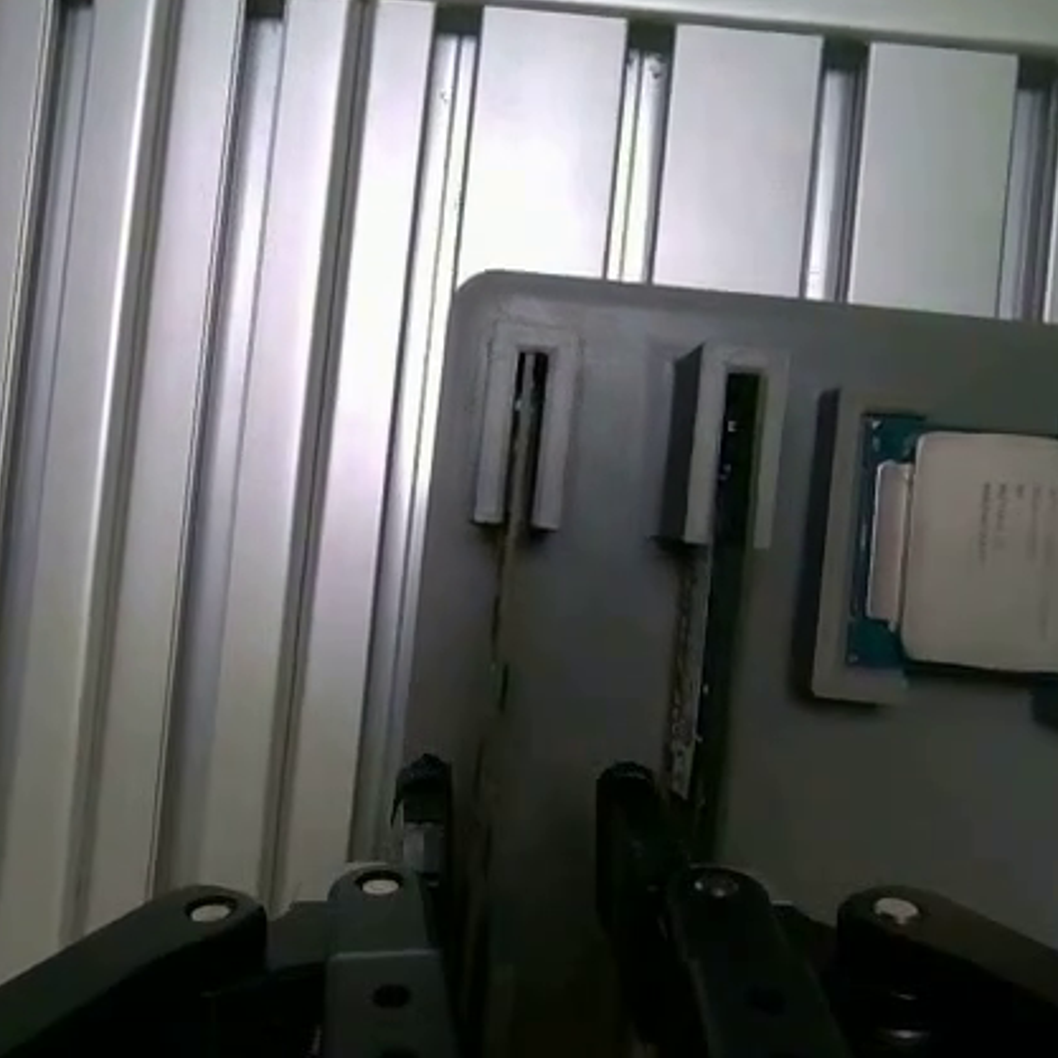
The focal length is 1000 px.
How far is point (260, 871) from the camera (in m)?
0.20
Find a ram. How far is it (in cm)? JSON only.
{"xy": [518, 498], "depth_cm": 16.9}
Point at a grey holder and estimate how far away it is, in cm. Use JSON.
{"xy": [952, 828], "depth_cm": 18.9}
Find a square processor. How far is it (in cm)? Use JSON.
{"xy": [1008, 551], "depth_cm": 17.6}
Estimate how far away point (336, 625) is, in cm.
20.4
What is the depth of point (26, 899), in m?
0.20
